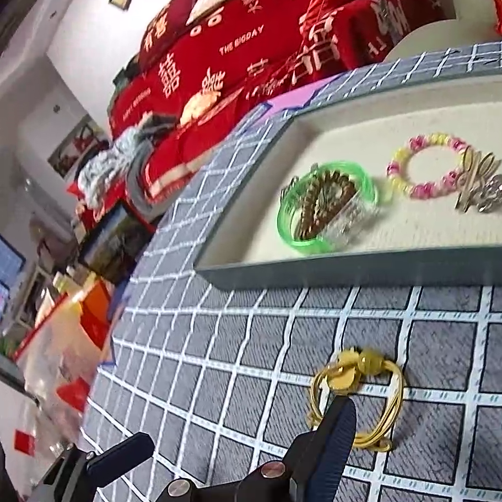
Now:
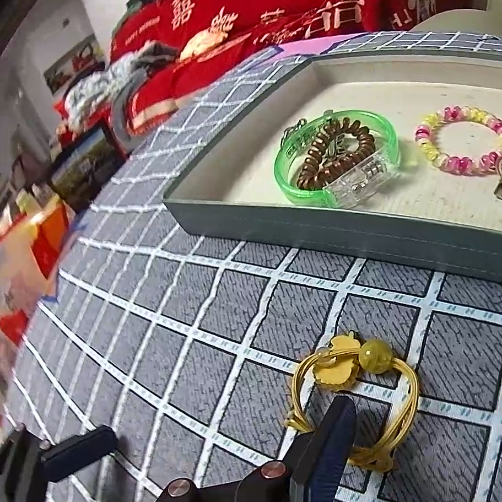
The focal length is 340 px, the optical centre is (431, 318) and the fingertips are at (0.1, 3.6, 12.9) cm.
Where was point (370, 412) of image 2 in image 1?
[372, 406]
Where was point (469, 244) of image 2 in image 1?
[437, 260]
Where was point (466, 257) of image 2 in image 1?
[436, 270]
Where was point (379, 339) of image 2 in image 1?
[373, 349]
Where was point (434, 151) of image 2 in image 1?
[403, 183]
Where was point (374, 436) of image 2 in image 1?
[377, 424]
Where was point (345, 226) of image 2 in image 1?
[340, 265]
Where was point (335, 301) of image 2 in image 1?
[338, 325]
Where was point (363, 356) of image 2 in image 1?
[360, 364]
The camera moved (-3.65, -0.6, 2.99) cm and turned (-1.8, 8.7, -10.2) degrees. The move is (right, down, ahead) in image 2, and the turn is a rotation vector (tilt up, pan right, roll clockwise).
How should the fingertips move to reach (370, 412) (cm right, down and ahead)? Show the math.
Same point in image 1: (372, 406)
Lens distortion: small
Corrected for the turn = (372, 406) rotated by (1.8, -8.7, 10.2) degrees = (303, 381)
Parallax in x = 303 - 370 = -67 px
Pixels from centre = 303 - 431 = -128 px
Depth = (focal length × move right - pixels from centre × move ahead) / parallax = (340 × (-3.65) - (-128) × 2.99) / (-67) = (-1241 - (-382.72)) / (-67) = -858.28 / (-67) = 12.8 cm
Right of the camera ≈ -2.4 cm
Down from the camera ≈ 3.7 cm
From the fingertips = (right, down, depth) - fingertips = (-2.4, 3.7, 12.8) - (0.1, 3.6, 12.9) = (-2.5, 0.1, -0.1) cm
Would closing now pinch that exact spot? maybe
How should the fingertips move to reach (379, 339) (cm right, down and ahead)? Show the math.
Same point in image 1: (373, 349)
Lens distortion: small
Corrected for the turn = (373, 349) rotated by (1.8, -8.7, 10.2) degrees = (315, 323)
Parallax in x = 315 - 379 = -64 px
Pixels from centre = 315 - 431 = -116 px
Depth = (focal length × move right - pixels from centre × move ahead) / parallax = (340 × (-3.65) - (-116) × 2.99) / (-64) = (-1241 - (-346.84)) / (-64) = -894.16 / (-64) = 14.0 cm
Right of the camera = (x - centre x) × depth / focal length = (379 - 431) × 14.0 / 340 = -2.1 cm
Down from the camera = (y - centre y) × depth / focal length = (339 - 318) × 14.0 / 340 = 0.9 cm
From the fingertips = (right, down, depth) - fingertips = (-2.1, 0.9, 14.0) - (0.1, 3.6, 12.9) = (-2.2, -2.7, 1.1) cm
Would closing now pinch that exact spot? no
